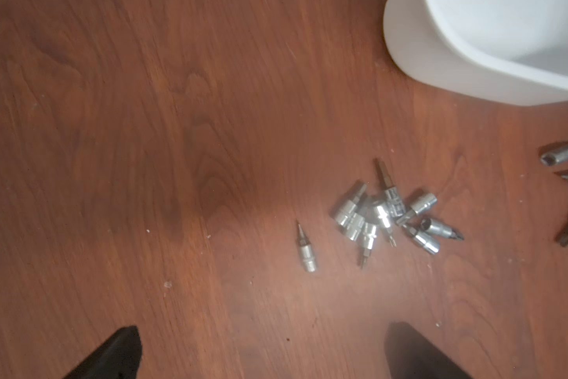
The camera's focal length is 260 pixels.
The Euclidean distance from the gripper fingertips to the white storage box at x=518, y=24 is twenty-seven centimetres.
